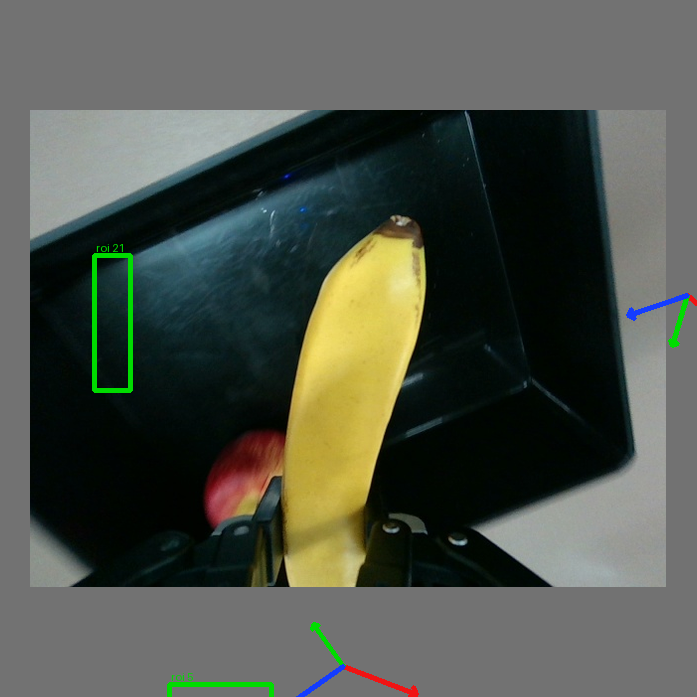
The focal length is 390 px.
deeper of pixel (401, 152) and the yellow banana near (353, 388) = pixel (401, 152)
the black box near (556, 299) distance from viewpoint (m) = 0.227
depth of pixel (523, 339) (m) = 0.296
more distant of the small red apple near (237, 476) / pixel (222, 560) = small red apple near (237, 476)
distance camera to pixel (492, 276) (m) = 0.275
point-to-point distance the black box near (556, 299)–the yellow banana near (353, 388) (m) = 0.166
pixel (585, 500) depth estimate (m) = 0.381
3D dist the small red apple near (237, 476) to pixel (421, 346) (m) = 0.160
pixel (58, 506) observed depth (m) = 0.212
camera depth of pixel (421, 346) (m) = 0.292
